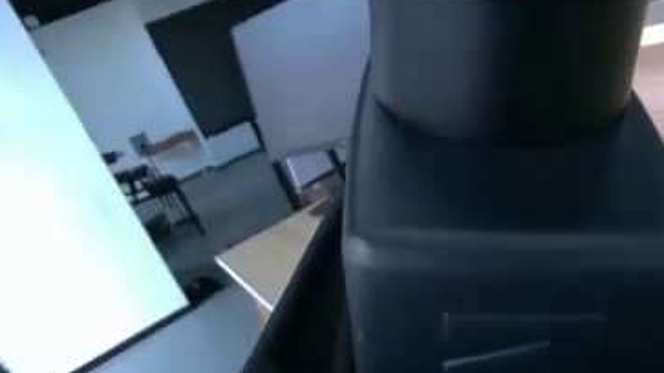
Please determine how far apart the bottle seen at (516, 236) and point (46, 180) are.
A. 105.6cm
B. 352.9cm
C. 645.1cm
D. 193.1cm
B
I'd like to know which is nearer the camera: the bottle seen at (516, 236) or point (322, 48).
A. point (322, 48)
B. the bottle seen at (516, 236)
B
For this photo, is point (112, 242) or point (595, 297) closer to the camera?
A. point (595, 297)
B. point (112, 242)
A
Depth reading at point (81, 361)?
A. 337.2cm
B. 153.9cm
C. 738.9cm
A
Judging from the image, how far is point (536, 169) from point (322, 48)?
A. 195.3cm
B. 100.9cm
B
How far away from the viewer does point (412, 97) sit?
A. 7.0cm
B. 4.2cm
A
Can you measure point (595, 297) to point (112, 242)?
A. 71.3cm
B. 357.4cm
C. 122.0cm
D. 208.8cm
B
